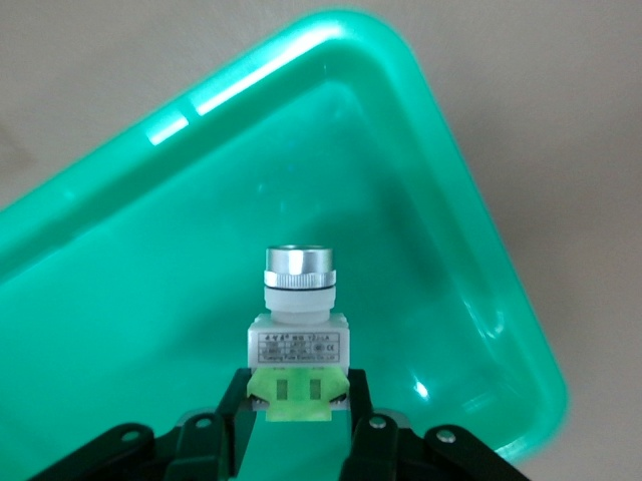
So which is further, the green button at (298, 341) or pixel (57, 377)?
Pixel (57, 377).
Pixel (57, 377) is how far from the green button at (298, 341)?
16.8 centimeters.
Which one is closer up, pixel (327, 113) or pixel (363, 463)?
Pixel (363, 463).
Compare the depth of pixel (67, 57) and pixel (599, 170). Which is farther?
Pixel (599, 170).
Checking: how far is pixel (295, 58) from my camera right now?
16.5 centimeters.
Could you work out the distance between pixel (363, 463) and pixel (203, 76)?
16.9 centimeters.
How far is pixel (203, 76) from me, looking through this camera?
17.8 centimeters.
